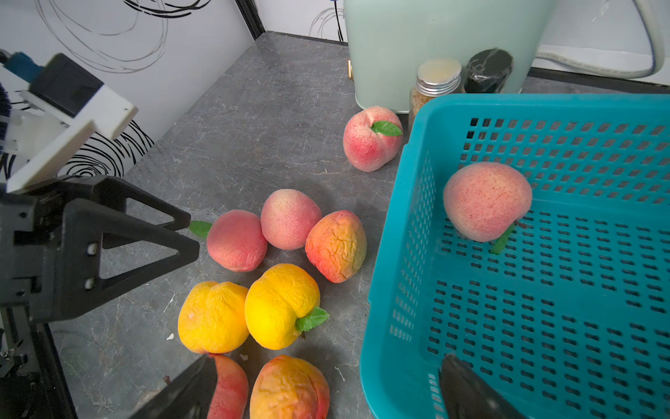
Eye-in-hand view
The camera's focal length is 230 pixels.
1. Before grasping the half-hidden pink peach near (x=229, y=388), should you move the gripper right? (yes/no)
No.
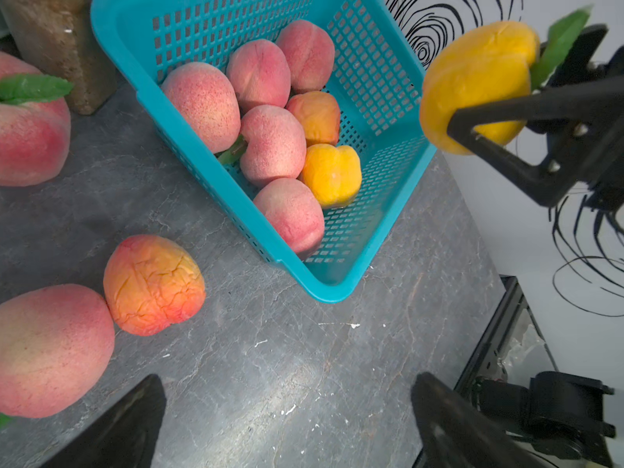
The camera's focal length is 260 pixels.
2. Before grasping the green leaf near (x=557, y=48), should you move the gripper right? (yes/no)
Yes.
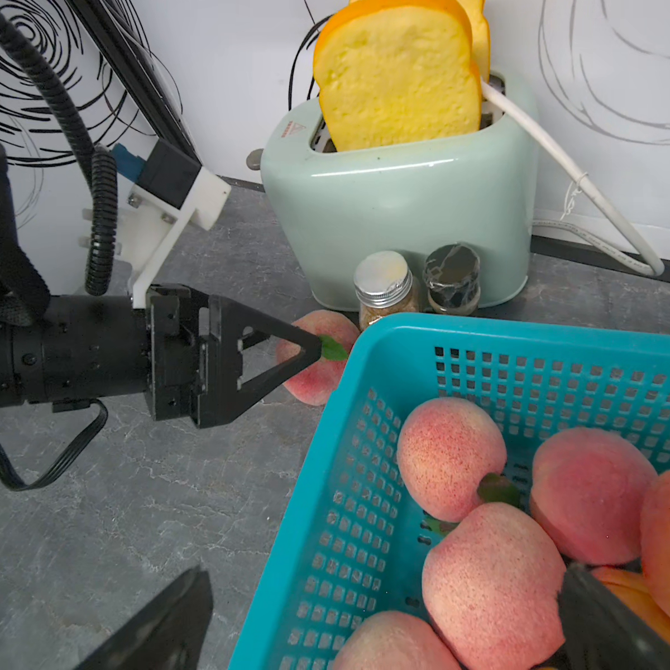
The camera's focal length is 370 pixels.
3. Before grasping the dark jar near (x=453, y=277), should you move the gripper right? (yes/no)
Yes.
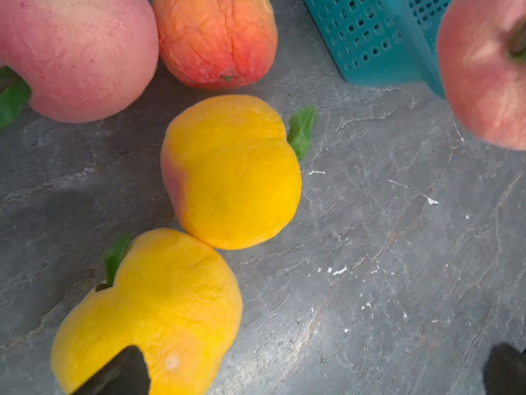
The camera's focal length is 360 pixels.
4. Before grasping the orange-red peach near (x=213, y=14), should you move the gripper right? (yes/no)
No.
